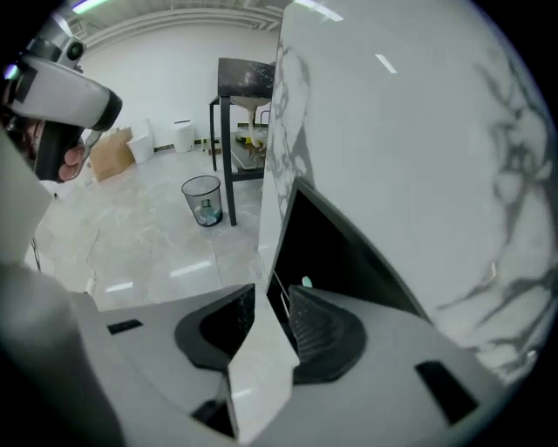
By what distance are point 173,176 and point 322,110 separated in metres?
1.83

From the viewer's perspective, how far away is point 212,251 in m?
0.72

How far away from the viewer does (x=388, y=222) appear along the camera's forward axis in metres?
0.06

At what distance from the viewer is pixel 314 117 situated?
0.297 ft

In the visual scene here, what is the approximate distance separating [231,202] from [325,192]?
716 millimetres

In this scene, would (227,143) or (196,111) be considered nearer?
(227,143)

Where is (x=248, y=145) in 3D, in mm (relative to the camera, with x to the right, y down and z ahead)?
(-197, -671, 1025)

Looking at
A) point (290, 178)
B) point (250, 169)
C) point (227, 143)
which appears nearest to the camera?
point (290, 178)

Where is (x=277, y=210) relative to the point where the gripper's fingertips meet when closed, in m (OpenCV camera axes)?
(0.016, -0.072, 0.094)

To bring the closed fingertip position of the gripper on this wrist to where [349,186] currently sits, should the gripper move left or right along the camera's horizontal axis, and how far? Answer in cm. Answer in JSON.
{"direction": "right", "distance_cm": 6.2}

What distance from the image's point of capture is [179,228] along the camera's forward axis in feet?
2.64

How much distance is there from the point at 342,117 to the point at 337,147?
21mm

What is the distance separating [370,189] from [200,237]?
2.903ft

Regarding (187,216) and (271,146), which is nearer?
(271,146)

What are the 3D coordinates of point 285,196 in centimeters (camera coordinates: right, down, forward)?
(1.8, -3.5, 17.0)

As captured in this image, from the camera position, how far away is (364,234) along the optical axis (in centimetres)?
8.1

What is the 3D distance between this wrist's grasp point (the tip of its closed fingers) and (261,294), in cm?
58.0

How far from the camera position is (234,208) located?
79.5 cm

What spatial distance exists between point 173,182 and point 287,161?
5.262 feet

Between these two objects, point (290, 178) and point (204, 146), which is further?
point (204, 146)

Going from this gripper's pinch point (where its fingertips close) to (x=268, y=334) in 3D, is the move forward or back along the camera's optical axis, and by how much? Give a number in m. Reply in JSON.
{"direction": "forward", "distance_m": 0.373}

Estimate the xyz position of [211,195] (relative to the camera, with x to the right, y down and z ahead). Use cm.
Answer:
(-34.5, -16.1, 70.4)

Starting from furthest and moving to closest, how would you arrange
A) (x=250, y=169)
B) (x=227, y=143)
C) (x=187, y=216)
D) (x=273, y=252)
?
(x=187, y=216) → (x=250, y=169) → (x=227, y=143) → (x=273, y=252)

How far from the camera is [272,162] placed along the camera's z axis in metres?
0.18

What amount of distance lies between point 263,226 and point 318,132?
0.21m

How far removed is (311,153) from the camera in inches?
4.24

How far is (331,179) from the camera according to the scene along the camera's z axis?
0.317 ft
